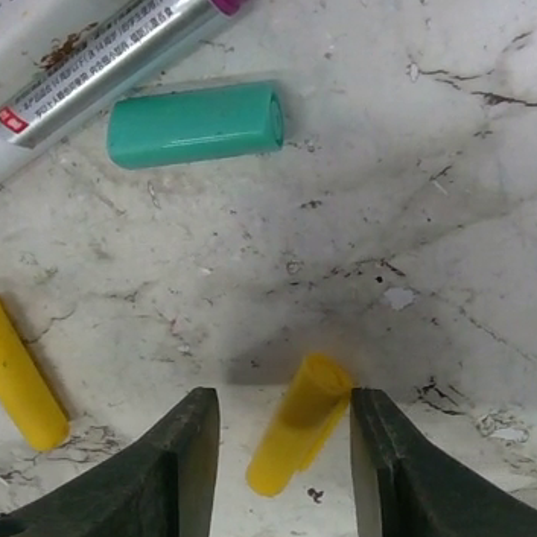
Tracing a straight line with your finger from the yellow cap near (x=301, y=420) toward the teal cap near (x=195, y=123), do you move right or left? Left
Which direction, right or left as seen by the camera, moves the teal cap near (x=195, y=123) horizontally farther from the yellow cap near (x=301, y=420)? Left
